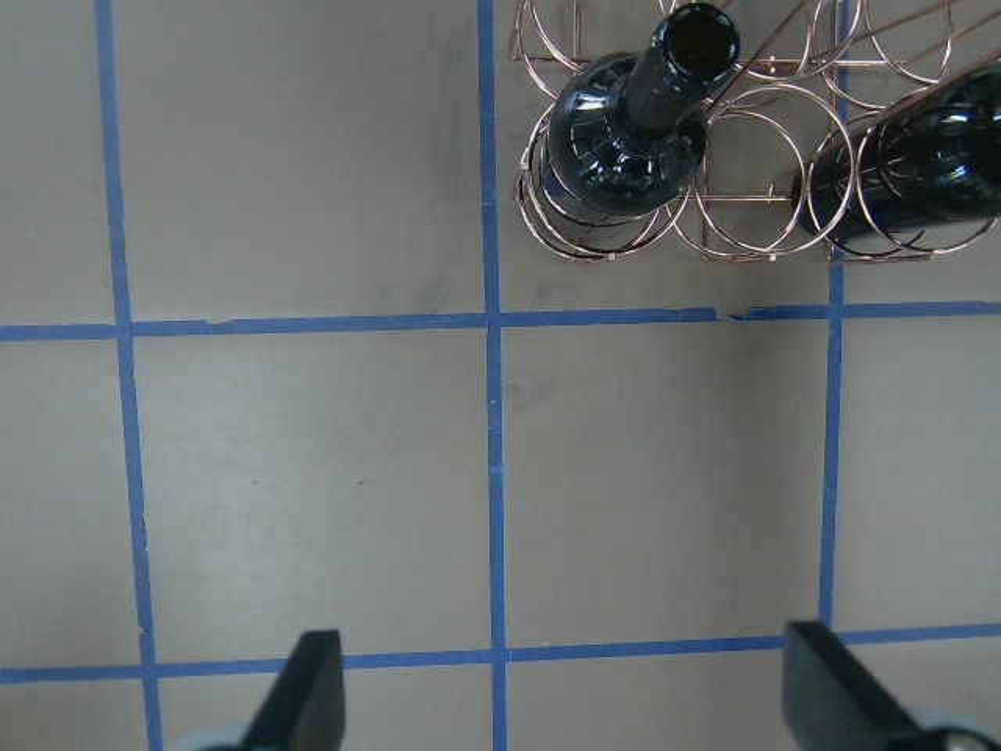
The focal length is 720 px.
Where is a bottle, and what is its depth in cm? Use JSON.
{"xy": [627, 124], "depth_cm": 28.7}
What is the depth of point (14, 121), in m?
0.46
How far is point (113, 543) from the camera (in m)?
0.49
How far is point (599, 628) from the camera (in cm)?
51.5
